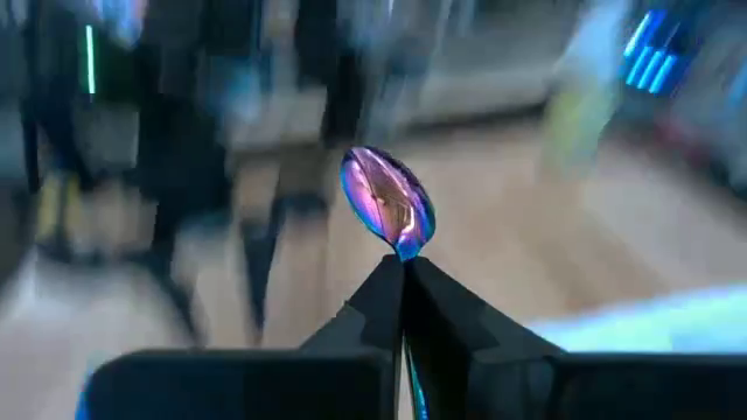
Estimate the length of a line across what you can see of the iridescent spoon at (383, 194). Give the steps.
Physical span ≈ 3.5 cm
Edges: (344, 155), (428, 239)
Span in pixels = √((428 - 344)² + (239 - 155)²) = 119 px
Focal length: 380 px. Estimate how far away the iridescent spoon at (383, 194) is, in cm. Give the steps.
Distance = focal length · physical span / span in pixels = 380 · 3.5 / 119 = 11.2 cm
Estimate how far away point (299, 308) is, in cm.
32.0
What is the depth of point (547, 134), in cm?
51.4
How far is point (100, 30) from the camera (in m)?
0.214
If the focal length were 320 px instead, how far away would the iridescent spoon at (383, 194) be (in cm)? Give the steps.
Distance = focal length · physical span / span in pixels = 320 · 3.5 / 119 = 9.4 cm
